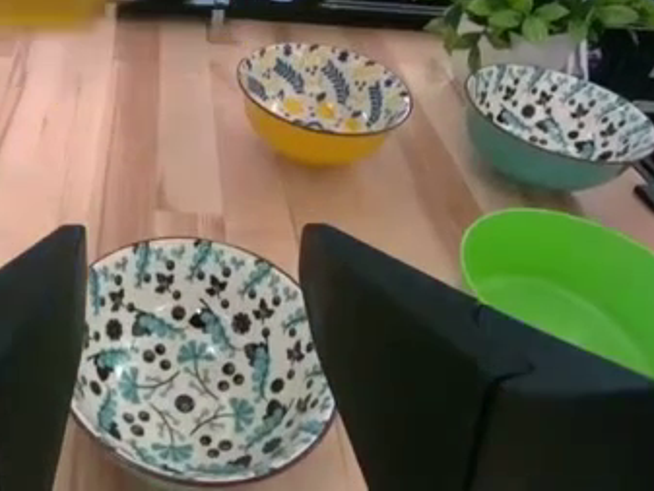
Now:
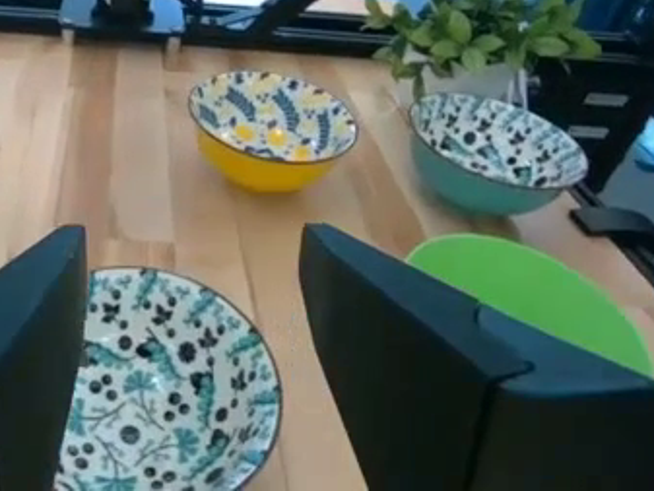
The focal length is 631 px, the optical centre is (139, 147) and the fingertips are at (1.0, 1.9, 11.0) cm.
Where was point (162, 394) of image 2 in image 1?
[216, 364]
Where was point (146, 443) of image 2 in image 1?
[201, 412]
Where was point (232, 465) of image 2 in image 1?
[291, 435]
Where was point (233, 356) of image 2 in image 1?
[290, 327]
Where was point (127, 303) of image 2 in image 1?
[180, 274]
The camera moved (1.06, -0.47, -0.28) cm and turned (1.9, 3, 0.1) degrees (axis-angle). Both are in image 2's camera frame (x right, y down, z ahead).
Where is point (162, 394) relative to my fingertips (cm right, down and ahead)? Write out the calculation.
Same point in image 1: (216, 364)
Lens distortion: small
Corrected for the turn = (216, 364) rotated by (-1.9, -3, -0.1) degrees = (184, 386)
Shift in x = 184 - 162 = 22 px
Pixels from centre = 184 - 139 = 45 px
Depth = (focal length * move right - pixels from centre * move ahead) / shift = (631 * 1.06 - 45 * (-0.28)) / 22 = (668.86 - (-12.6)) / 22 = 681.46 / 22 = 31.0 cm
Right of the camera = (x - centre x) * depth / focal length = (162 - 139) * 31.0 / 631 = 1.1 cm
Down from the camera = (y - centre y) * depth / focal length = (394 - 147) * 31.0 / 631 = 12.1 cm
From the fingertips = (right, down, depth) - fingertips = (1.1, 12.1, 31.0) - (1.0, 1.9, 11.0) = (0.1, 10.2, 20.0) cm
Between the fingers? no
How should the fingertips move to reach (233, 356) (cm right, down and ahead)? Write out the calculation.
Same point in image 1: (290, 327)
Lens distortion: small
Corrected for the turn = (290, 327) rotated by (-1.9, -3, -0.1) degrees = (257, 347)
Shift in x = 257 - 233 = 24 px
Pixels from centre = 257 - 139 = 118 px
Depth = (focal length * move right - pixels from centre * move ahead) / shift = (631 * 1.06 - 118 * (-0.28)) / 24 = (668.86 - (-33.04)) / 24 = 701.9 / 24 = 29.2 cm
Right of the camera = (x - centre x) * depth / focal length = (233 - 139) * 29.2 / 631 = 4.3 cm
Down from the camera = (y - centre y) * depth / focal length = (356 - 147) * 29.2 / 631 = 9.7 cm
From the fingertips = (right, down, depth) - fingertips = (4.3, 9.7, 29.2) - (1.0, 1.9, 11.0) = (3.3, 7.8, 18.2) cm
Between the fingers? no
